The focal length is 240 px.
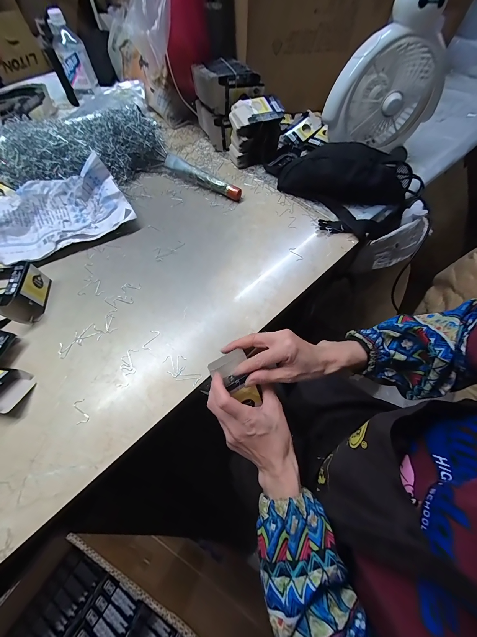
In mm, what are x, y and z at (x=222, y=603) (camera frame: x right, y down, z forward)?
(-26, 451, 376)

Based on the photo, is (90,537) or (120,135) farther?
(120,135)

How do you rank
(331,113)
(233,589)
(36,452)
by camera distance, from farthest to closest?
(331,113), (233,589), (36,452)

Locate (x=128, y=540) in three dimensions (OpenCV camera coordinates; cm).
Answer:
(-17.4, 35.3, 37.7)

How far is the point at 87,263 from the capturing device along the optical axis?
471 mm

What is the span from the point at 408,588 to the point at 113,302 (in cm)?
49.6

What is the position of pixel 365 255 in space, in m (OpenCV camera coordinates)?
(0.296, -0.148, 0.557)

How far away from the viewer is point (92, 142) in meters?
0.52

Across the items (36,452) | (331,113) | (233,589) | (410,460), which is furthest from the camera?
(331,113)

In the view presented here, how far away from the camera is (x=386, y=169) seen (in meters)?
0.49

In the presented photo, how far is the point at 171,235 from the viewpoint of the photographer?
509 millimetres

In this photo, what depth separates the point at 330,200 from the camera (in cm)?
53.1

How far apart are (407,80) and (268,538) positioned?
3.148 feet

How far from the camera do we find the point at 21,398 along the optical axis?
34.5cm

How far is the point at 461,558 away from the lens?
0.16m

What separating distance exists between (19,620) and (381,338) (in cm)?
67.8

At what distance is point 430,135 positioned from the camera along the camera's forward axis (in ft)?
2.31

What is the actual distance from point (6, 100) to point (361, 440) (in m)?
1.10

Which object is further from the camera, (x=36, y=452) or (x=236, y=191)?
(x=236, y=191)

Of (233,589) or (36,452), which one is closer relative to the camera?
(36,452)

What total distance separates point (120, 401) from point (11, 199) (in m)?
0.46

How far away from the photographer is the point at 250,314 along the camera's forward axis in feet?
1.39

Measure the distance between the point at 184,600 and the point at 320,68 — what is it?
1147 mm
